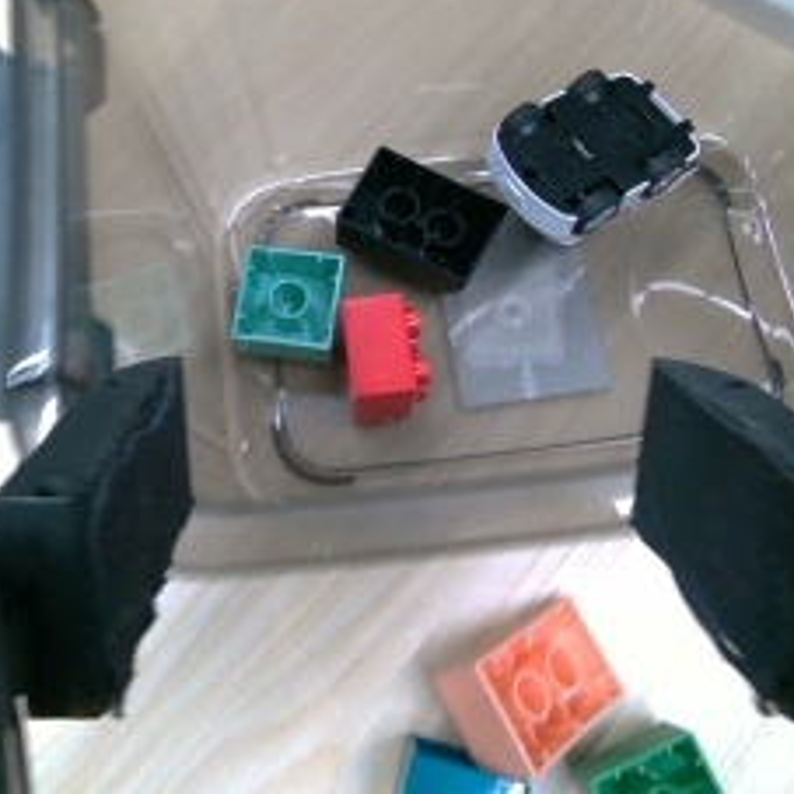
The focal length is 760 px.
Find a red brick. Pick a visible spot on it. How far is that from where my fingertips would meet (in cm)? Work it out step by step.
Where the fingertips would meet: pixel (413, 425), depth ≈ 11.4 cm
Red brick: pixel (379, 355), depth ≈ 22.6 cm
Ahead = object depth - fingertip depth = 22.6 - 11.4 = 11.2 cm
Right of the fingertips ≈ -0.1 cm
Down from the fingertips ≈ -1.3 cm
Straight-line distance = sqrt(ahead^2 + right^2 + down^2) = sqrt(11.2^2 + (-0.1)^2 + (-1.3)^2) = 11.3 cm
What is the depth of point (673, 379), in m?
0.10
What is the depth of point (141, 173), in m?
0.19
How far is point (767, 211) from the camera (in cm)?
27.5
